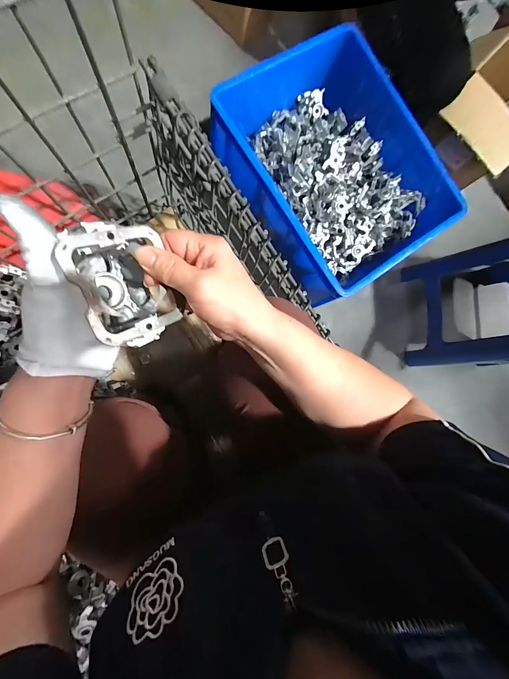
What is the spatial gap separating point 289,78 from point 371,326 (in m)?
0.716

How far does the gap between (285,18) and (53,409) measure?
1310mm

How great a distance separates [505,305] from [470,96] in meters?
0.611

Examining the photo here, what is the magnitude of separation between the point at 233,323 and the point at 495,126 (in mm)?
888

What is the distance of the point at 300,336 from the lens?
0.247 meters

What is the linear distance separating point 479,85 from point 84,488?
1.119 meters

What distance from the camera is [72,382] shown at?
21.8 centimetres

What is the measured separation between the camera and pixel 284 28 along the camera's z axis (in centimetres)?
91.2

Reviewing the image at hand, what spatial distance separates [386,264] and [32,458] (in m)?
0.676

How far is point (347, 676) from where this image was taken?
0.445 feet

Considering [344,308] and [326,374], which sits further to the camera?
[344,308]

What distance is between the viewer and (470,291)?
0.988 metres

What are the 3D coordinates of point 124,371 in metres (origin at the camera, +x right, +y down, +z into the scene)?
(-0.311, 0.078, 0.667)

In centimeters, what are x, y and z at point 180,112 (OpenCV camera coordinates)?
(-9.7, -29.8, 36.6)

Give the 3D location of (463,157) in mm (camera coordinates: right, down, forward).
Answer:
(601, -525, 801)

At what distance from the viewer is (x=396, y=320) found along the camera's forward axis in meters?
0.912

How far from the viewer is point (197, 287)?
199 mm

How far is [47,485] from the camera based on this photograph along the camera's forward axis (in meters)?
0.214

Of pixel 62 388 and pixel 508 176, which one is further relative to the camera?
pixel 508 176

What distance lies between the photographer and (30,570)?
0.207 m

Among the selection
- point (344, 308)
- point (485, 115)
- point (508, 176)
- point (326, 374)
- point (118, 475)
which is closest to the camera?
point (326, 374)

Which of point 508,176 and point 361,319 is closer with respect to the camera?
point 361,319

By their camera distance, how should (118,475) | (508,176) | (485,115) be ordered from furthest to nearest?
(508,176) > (485,115) > (118,475)
